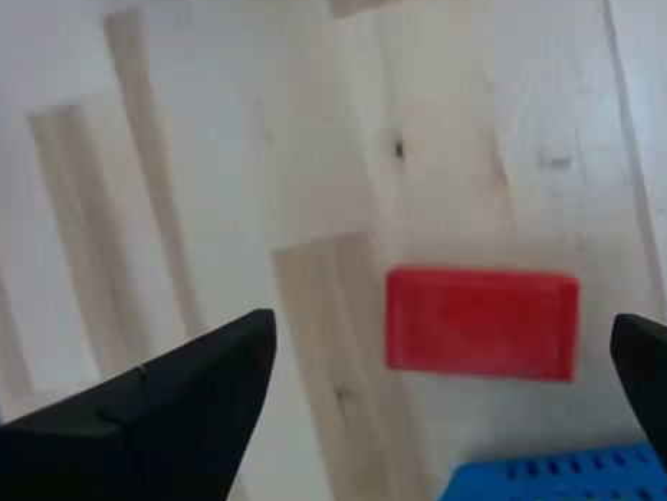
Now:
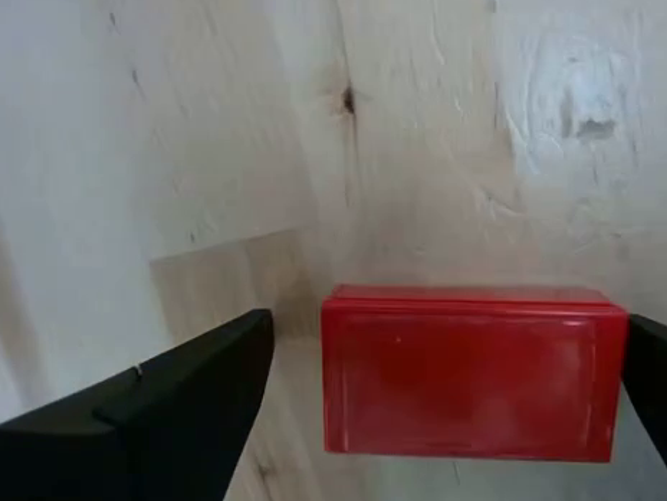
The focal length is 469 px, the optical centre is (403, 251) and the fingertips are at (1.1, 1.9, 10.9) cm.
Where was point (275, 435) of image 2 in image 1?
[347, 368]
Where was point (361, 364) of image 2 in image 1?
[405, 312]
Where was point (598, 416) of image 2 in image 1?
[563, 351]
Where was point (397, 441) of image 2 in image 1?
[427, 362]
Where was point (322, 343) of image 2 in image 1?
[381, 298]
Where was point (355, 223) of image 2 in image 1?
[403, 227]
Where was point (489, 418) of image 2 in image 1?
[491, 349]
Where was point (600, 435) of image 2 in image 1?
[564, 363]
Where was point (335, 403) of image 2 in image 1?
[391, 336]
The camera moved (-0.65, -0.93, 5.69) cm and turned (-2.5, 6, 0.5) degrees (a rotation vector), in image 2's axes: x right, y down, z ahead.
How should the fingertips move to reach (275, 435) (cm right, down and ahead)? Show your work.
Match in image 1: (347, 368)
Lens distortion: small
Without the rotation = (347, 368) rotated by (2.5, -6, -0.5) degrees = (298, 349)
Disparity in y = 349 - 435 = -86 px
Pixels from centre = 349 - 251 = 98 px
Depth = (focal length * move down - pixels from centre * move ahead) / disparity = (469 * (-0.93) - 98 * 5.69) / (-86) = (-436.17 - 557.62) / (-86) = -993.79 / (-86) = 11.6 cm
Right of the camera = (x - centre x) * depth / focal length = (275 - 403) * 11.6 / 469 = -3.2 cm
Down from the camera = (y - centre y) * depth / focal length = (435 - 251) * 11.6 / 469 = 4.6 cm
From the fingertips = (right, down, depth) - fingertips = (-3.2, 4.6, 11.6) - (1.1, 1.9, 10.9) = (-4.3, 2.7, 0.7) cm
Would closing now pinch that exact spot? no
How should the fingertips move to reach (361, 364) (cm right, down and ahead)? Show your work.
Match in image 1: (405, 312)
Lens distortion: small
Without the rotation = (405, 312) rotated by (2.5, -6, -0.5) degrees = (356, 292)
Disparity in y = 292 - 364 = -72 px
Pixels from centre = 292 - 251 = 41 px
Depth = (focal length * move down - pixels from centre * move ahead) / disparity = (469 * (-0.93) - 41 * 5.69) / (-72) = (-436.17 - 233.29) / (-72) = -669.46 / (-72) = 9.3 cm
Right of the camera = (x - centre x) * depth / focal length = (361 - 403) * 9.3 / 469 = -0.8 cm
Down from the camera = (y - centre y) * depth / focal length = (364 - 251) * 9.3 / 469 = 2.2 cm
From the fingertips = (right, down, depth) - fingertips = (-0.8, 2.2, 9.3) - (1.1, 1.9, 10.9) = (-1.9, 0.3, -1.6) cm
Would closing now pinch that exact spot? yes
